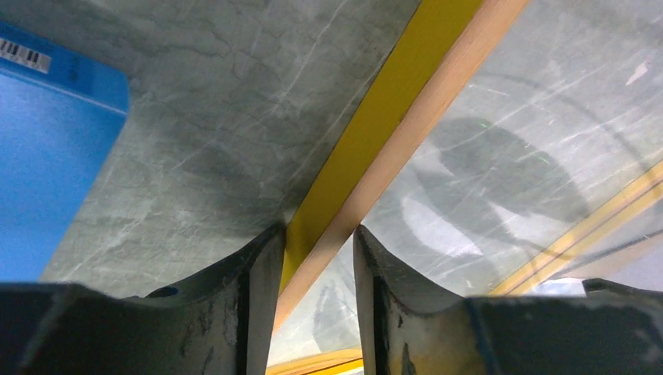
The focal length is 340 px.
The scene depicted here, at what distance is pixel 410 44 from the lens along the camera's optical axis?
10.0 cm

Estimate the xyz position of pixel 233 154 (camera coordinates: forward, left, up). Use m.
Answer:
(0.111, 0.032, 0.012)

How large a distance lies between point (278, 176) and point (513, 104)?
0.108m

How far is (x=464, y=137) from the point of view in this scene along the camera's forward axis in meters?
0.153

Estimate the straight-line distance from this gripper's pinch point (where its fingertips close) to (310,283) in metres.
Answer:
0.027

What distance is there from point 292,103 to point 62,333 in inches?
3.34

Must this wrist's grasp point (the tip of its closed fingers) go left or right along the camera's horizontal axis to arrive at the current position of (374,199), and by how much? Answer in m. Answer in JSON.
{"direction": "right", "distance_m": 0.023}

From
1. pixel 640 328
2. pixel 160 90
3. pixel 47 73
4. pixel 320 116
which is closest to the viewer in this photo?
pixel 640 328

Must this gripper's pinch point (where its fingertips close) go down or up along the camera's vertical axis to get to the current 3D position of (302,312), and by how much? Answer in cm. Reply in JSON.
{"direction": "down", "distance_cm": 6.7}

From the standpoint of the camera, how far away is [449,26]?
9.0cm

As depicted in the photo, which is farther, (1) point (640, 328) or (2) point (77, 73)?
(2) point (77, 73)

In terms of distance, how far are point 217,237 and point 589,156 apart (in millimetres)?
238

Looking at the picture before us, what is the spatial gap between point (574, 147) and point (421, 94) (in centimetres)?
16.0

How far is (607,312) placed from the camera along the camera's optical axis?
3.3cm

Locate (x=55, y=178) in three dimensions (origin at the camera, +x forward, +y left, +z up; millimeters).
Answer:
(73, 60, 2)

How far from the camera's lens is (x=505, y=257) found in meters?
0.315

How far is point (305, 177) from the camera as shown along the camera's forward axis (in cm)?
13.2

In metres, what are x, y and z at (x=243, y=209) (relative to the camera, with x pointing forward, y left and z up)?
(0.132, 0.034, -0.008)

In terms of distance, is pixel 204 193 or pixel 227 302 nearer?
pixel 227 302

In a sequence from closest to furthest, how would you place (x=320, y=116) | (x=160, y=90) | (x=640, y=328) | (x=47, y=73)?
1. (x=640, y=328)
2. (x=47, y=73)
3. (x=160, y=90)
4. (x=320, y=116)

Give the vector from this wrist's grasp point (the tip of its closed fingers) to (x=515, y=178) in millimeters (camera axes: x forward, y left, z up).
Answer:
(53, -118, 24)

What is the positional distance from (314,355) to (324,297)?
0.121m

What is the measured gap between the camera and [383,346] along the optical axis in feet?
0.213

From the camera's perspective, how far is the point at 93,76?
0.070 metres

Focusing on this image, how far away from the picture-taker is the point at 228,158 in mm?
112

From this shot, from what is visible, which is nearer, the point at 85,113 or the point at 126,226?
the point at 85,113

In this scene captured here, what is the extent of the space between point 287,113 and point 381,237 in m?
0.109
